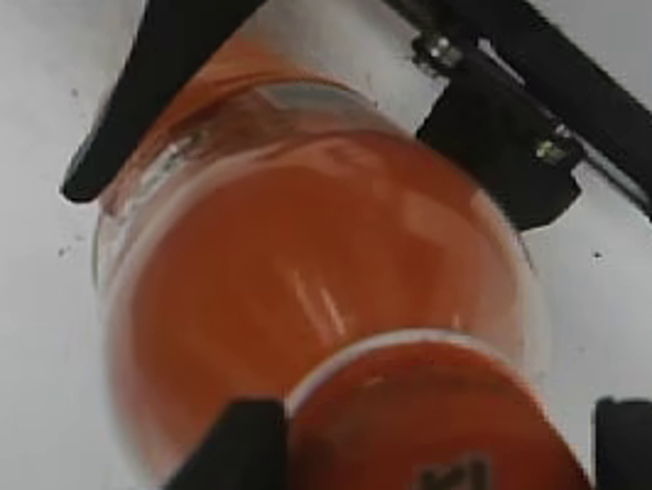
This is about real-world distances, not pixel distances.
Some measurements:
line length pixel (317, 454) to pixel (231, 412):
1.4 centimetres
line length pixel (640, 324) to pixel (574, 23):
23.1 centimetres
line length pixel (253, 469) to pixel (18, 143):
23.2 centimetres
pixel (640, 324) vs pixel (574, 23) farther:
pixel (640, 324)
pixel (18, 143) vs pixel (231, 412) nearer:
pixel (231, 412)
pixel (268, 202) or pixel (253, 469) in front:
pixel (253, 469)
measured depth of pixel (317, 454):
10.6 centimetres
